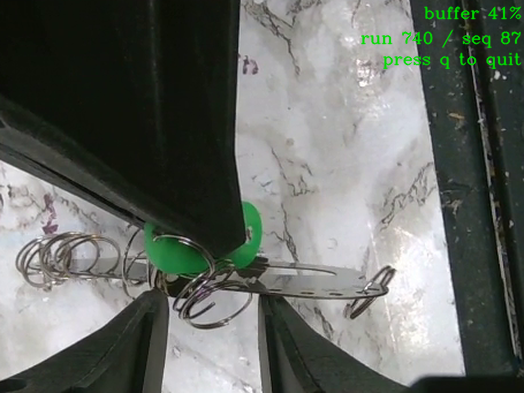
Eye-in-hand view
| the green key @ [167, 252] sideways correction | 1.1 cm to the left. |
